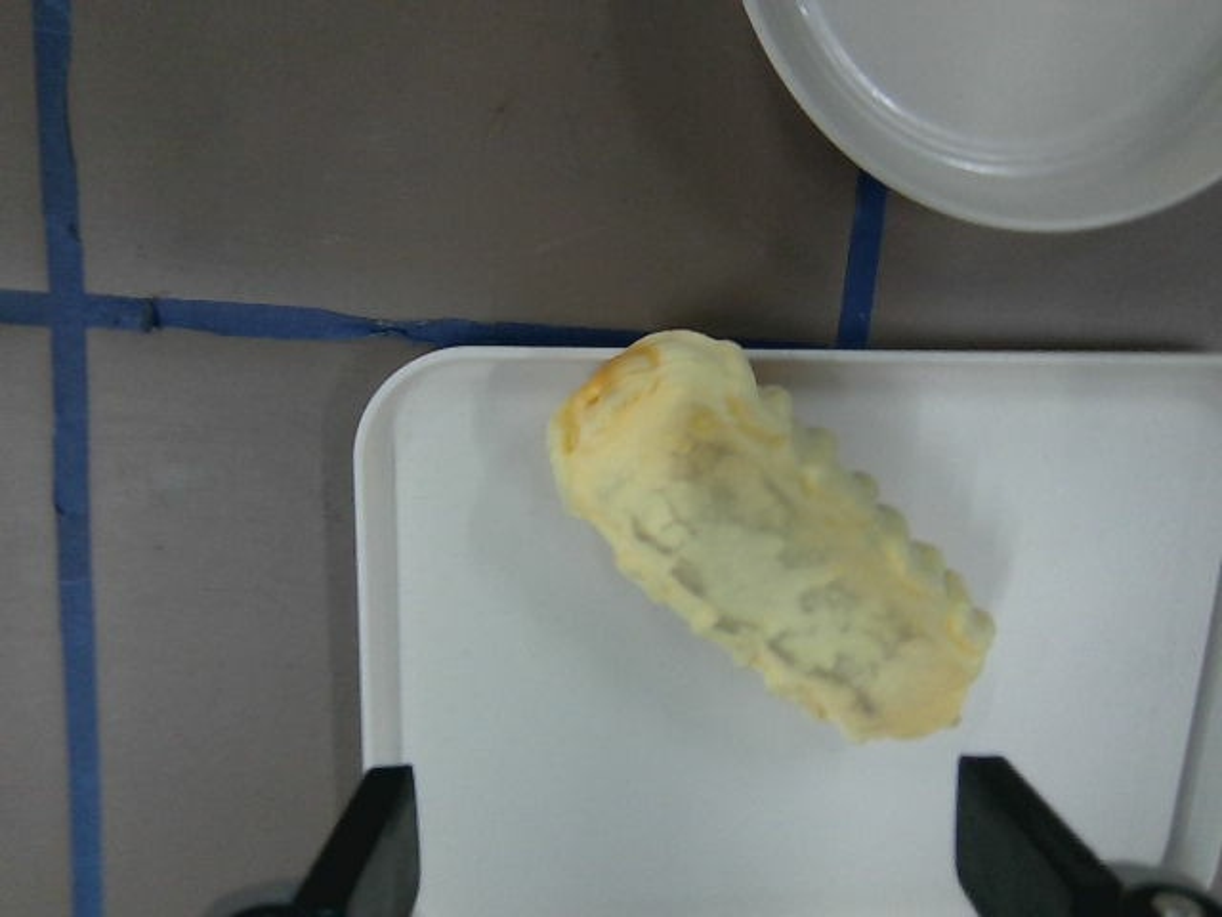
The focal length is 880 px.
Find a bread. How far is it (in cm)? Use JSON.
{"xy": [728, 511], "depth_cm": 24.0}
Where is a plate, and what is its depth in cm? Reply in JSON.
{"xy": [1028, 113], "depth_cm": 26.6}
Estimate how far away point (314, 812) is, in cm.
30.0
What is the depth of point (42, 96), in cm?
24.6
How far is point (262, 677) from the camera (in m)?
0.29
